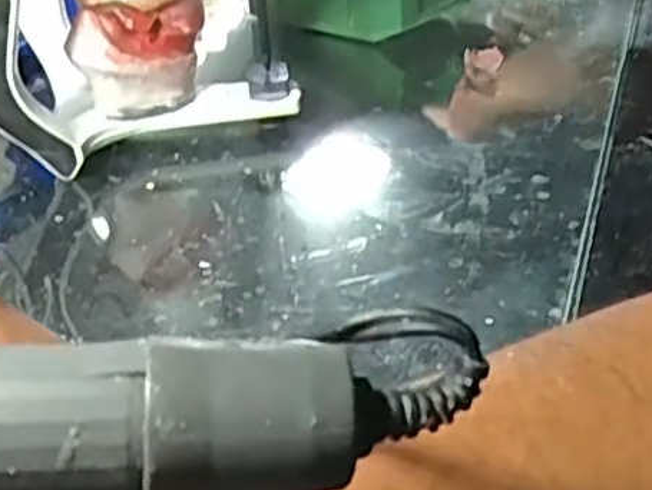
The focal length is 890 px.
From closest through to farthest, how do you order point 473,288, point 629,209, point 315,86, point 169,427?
point 169,427
point 473,288
point 629,209
point 315,86

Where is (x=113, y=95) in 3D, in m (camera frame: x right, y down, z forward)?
(-0.125, -0.089, 0.521)

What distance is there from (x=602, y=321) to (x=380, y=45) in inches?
19.15

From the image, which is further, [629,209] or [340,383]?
[629,209]

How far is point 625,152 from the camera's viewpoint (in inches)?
20.09

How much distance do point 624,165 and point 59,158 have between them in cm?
32.2

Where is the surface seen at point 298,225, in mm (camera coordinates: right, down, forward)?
(-14, -10, 454)

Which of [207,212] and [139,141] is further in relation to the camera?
[139,141]

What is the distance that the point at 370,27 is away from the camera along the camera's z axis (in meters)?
0.711

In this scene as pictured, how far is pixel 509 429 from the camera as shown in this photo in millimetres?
224

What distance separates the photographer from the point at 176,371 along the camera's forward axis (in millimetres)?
145

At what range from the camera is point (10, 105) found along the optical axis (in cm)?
47.2

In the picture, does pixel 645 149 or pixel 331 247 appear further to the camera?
pixel 645 149

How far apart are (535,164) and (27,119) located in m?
0.284

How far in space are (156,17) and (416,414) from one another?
0.406m

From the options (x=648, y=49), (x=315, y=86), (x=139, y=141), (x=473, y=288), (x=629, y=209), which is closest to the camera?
(x=473, y=288)

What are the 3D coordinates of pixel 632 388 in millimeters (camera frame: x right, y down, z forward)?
(83, 39, 241)

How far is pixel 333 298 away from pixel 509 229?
4.03 inches

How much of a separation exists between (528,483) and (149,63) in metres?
0.376

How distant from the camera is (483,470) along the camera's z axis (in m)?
0.216

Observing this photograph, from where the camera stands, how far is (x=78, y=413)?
0.140m

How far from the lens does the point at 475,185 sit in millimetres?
483

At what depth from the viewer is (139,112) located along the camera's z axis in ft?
1.742
